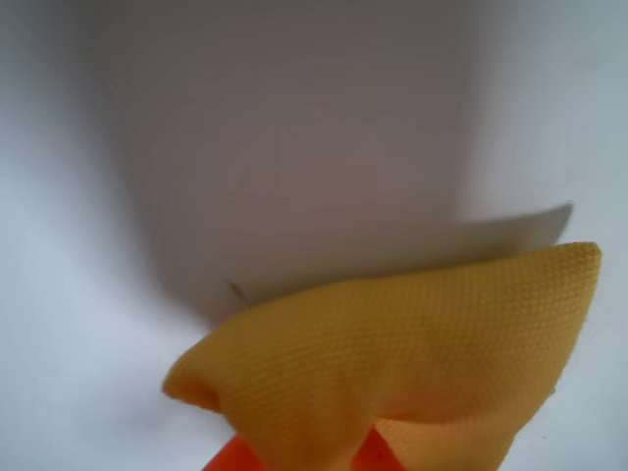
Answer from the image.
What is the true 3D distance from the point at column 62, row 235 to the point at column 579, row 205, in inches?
4 inches
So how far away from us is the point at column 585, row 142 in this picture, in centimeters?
7 centimeters
